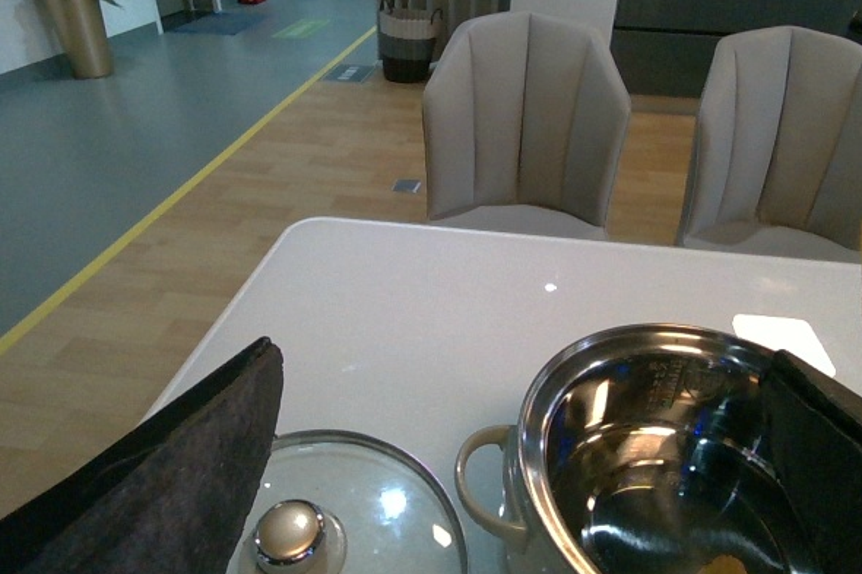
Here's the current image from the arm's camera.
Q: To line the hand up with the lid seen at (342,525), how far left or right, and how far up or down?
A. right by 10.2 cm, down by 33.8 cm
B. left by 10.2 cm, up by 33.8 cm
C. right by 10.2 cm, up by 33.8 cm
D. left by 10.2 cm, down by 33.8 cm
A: D
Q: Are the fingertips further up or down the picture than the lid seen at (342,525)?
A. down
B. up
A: B
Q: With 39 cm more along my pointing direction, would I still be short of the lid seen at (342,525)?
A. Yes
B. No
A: B
